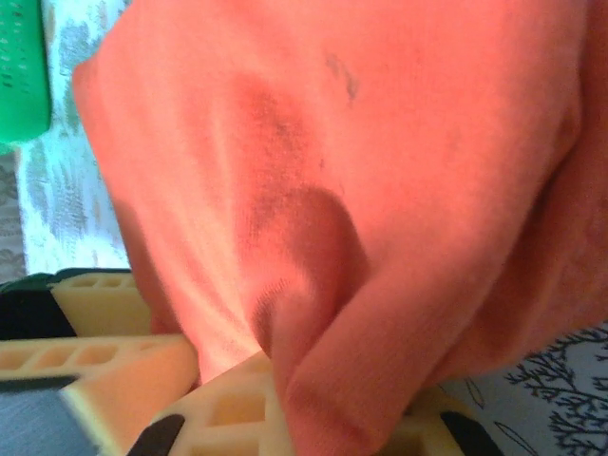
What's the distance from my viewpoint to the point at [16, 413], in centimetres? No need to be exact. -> 9 cm
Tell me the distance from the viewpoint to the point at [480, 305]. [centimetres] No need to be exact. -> 6 cm
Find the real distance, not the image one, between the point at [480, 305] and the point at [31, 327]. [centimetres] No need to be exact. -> 17 cm
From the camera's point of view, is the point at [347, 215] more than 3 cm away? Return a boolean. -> True
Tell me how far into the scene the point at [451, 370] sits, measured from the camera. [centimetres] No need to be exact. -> 7 cm
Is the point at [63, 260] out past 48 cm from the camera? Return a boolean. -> False
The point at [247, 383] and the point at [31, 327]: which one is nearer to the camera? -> The point at [247, 383]
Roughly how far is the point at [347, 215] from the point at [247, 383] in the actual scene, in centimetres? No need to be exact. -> 4 cm
